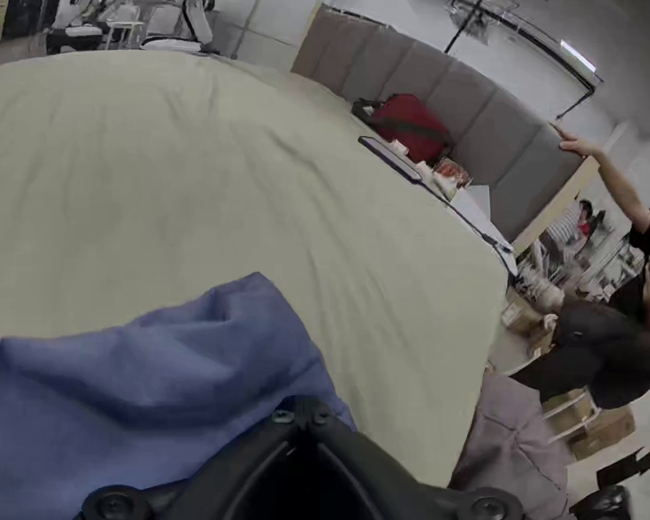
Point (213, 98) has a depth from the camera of 0.370 meters.
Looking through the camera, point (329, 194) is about 0.297 meters away.
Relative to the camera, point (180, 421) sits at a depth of 0.077 meters.
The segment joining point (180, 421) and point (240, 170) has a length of 0.224 meters.
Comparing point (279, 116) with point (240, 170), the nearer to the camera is point (240, 170).
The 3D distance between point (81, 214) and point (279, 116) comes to 0.388 meters.
